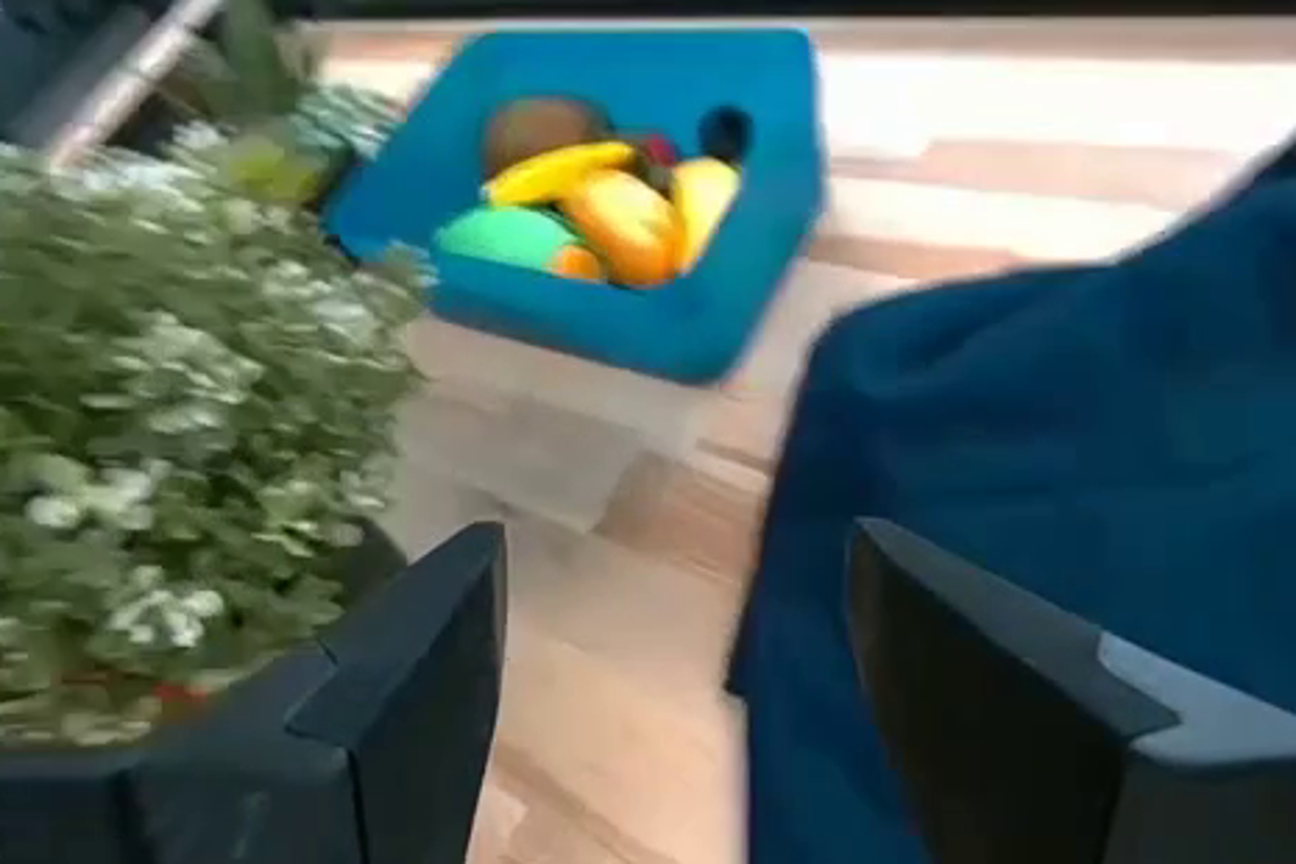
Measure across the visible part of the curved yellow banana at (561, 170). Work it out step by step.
Actual span ≈ 6.4 cm
Edges: (489, 200), (626, 145)
Span in the image = √((626 − 489)² + (200 − 145)²) = 148 px
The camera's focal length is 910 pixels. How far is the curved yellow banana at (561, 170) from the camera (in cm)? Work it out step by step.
Depth = focal length × actual span ÷ span in the image = 910 × 6.4 ÷ 148 = 39.4 cm
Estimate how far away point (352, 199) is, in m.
0.393
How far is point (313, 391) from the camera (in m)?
0.225
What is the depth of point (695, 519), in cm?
31.4
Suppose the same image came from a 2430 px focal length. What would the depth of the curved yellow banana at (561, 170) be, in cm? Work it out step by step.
Depth = focal length × actual span ÷ span in the image = 2430 × 6.4 ÷ 148 = 105.1 cm
